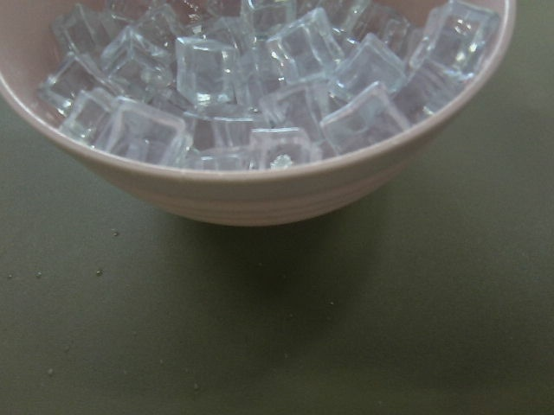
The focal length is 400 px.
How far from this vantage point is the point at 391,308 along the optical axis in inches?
7.40

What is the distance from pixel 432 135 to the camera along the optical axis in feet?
0.402

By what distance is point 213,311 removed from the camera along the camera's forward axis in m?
0.189

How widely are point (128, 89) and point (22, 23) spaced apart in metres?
0.048

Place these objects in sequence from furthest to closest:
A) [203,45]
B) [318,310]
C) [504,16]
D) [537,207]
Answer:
[537,207] → [318,310] → [203,45] → [504,16]

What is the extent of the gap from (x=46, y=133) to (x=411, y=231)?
0.166m

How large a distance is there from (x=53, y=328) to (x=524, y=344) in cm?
21.5

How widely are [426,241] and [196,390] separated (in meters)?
0.130

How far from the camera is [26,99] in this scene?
0.142 meters

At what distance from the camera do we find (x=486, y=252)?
200mm

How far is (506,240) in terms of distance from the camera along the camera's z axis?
20.3 centimetres

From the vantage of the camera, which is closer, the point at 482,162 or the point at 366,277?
the point at 366,277

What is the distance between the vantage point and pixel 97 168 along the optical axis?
4.75 inches

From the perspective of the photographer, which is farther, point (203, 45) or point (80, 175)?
point (80, 175)

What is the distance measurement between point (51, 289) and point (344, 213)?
0.151 metres

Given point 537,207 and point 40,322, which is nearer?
point 40,322

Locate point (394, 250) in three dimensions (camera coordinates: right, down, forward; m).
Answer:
(0.059, 0.020, 0.202)

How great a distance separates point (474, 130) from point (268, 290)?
0.503 ft

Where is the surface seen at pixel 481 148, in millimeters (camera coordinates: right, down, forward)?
(117, -35, 230)

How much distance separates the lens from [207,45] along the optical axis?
168 millimetres

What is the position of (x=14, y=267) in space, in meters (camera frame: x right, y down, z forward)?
(-0.133, 0.029, 0.203)

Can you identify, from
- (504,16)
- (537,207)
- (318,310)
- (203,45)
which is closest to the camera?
(504,16)

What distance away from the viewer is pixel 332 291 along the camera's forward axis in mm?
193
